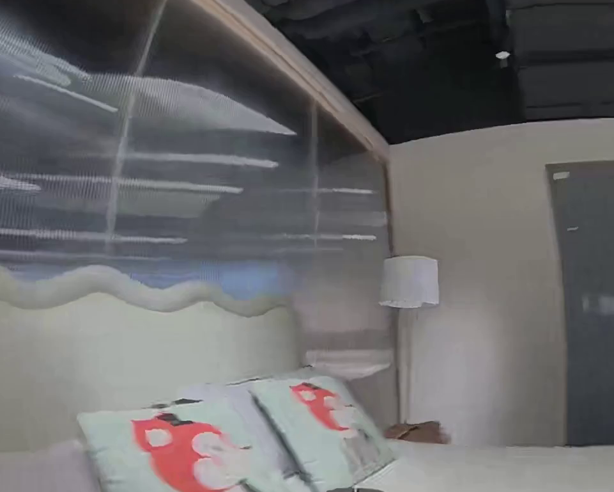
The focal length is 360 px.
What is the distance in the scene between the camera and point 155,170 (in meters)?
1.245

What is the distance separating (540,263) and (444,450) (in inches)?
78.42

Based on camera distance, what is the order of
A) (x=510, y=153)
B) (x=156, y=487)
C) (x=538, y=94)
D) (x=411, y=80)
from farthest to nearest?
1. (x=411, y=80)
2. (x=510, y=153)
3. (x=538, y=94)
4. (x=156, y=487)

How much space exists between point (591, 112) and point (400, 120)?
1.789m

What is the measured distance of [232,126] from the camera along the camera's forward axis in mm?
1664

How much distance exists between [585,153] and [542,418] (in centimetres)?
222.7

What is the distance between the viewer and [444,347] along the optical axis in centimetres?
270.1

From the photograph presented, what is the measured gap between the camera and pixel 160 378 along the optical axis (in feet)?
3.313

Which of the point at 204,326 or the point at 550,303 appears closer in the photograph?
the point at 204,326

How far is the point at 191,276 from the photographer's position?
4.187ft

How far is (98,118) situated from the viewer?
107.2 cm

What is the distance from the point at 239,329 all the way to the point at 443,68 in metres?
3.330

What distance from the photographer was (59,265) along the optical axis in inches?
34.30

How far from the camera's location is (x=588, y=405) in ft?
6.420

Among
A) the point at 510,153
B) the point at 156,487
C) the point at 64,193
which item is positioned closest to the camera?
the point at 156,487

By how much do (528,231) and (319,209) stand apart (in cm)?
170.9

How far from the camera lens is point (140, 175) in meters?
1.183

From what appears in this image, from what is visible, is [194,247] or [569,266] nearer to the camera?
[194,247]

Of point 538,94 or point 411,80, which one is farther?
point 411,80

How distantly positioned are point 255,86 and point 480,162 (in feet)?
6.670

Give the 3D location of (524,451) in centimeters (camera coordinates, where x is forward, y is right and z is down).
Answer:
(94.8, 74.8, 68.0)

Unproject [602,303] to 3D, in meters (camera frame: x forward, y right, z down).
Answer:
(2.100, 2.202, 0.303)

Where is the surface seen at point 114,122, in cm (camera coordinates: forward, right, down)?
(112.6, -65.5, -45.1)
